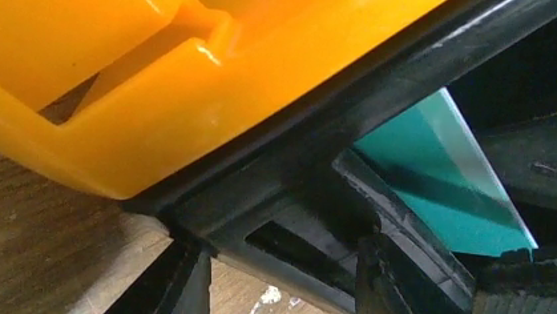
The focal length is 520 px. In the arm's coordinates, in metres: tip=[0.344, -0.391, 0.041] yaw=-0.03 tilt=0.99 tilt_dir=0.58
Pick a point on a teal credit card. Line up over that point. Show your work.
Teal credit card: at (426, 153)
Where the gripper would land: (281, 267)
Offset right in the picture ≈ 0.012 m
Offset up in the picture ≈ 0.020 m
Picture right, in the arm's axes = (cos(yaw), sin(yaw)) = (cos(-0.03), sin(-0.03)) = (1.000, -0.030)
Picture up, in the arm's axes = (-sin(yaw), cos(yaw)) = (0.030, 1.000)
Move = offset right * picture right + offset up * picture up = 0.012 * (1.000, -0.030) + 0.020 * (0.030, 1.000) = (0.013, 0.020) m
Goal = tip + move = (0.344, -0.391) + (0.013, 0.020) = (0.357, -0.371) m
Distance to move = sqrt(0.013^2 + 0.020^2) = 0.024 m
Lined up already (within 0.02 m)? 0.024 >= 0.02, so no
